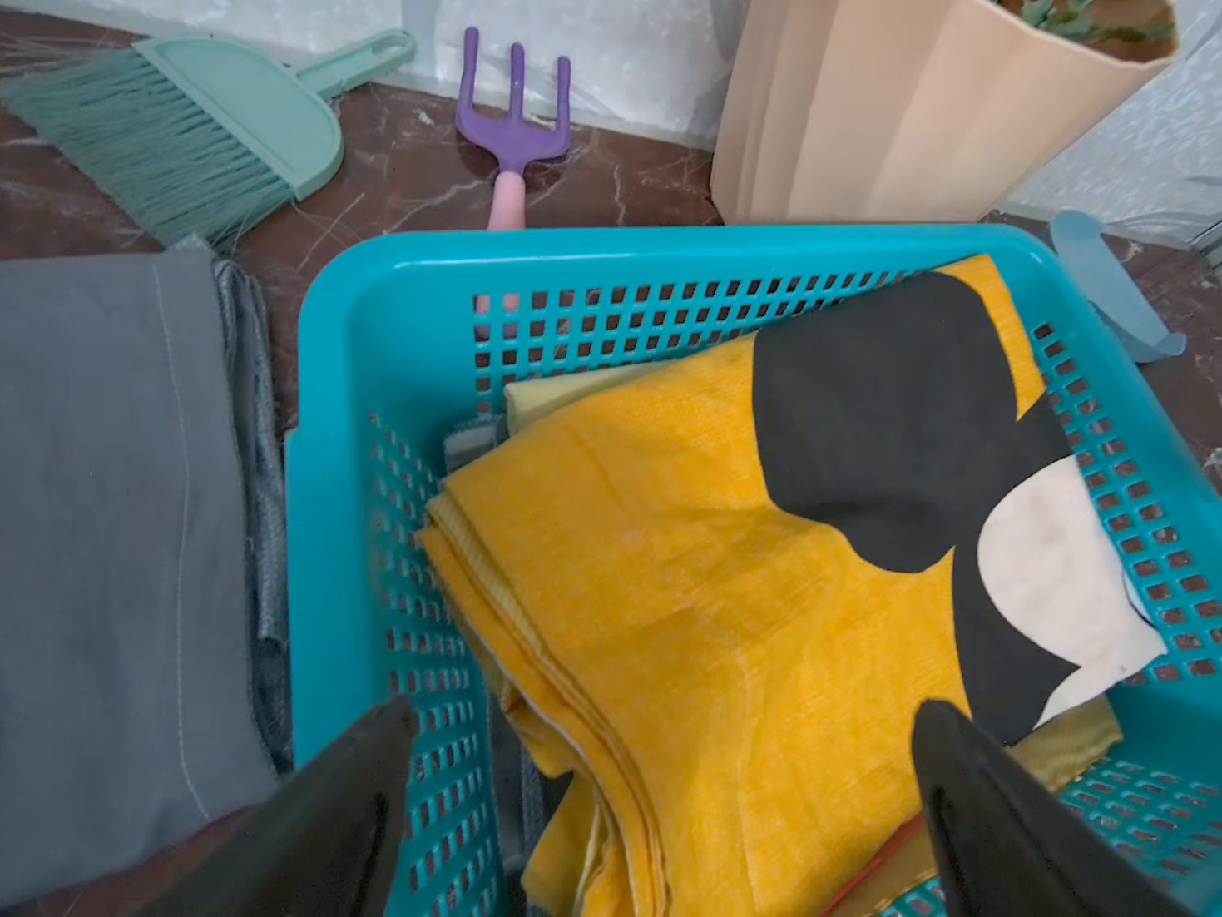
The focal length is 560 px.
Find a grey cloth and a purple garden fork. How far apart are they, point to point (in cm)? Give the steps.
Grey cloth: pixel (76, 745), depth ≈ 17.2 cm
Purple garden fork: pixel (520, 145), depth ≈ 35.1 cm
Gap in the image plane ≈ 27.0 cm
Depth gap = 35.1 − 17.2 = 17.9 cm
Straight-line distance = √(gap in the image plane² + depth gap²) = √(27.0² + 17.9²) = 32.4 cm
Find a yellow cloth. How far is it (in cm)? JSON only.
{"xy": [719, 661], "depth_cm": 18.3}
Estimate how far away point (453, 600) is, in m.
0.180
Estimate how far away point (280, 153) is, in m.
0.299
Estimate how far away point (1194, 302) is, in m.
0.538
